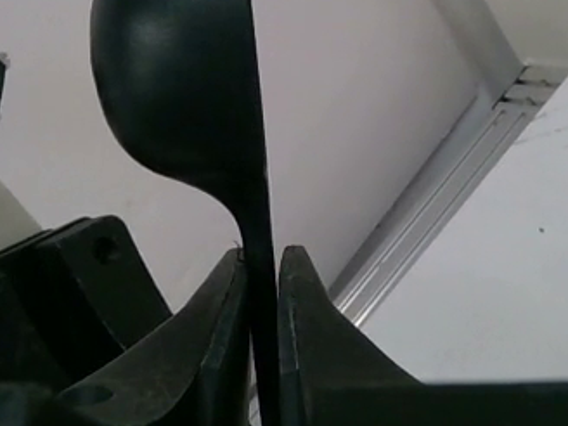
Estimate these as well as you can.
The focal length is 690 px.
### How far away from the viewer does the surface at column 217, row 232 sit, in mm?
711 mm

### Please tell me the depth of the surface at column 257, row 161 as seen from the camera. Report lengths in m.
0.122 m

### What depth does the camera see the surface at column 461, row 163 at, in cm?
74.8 cm

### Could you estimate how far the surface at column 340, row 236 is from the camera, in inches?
31.4 in

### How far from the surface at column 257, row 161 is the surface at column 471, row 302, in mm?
502 mm

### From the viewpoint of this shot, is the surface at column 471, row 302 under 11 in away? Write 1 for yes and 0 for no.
0

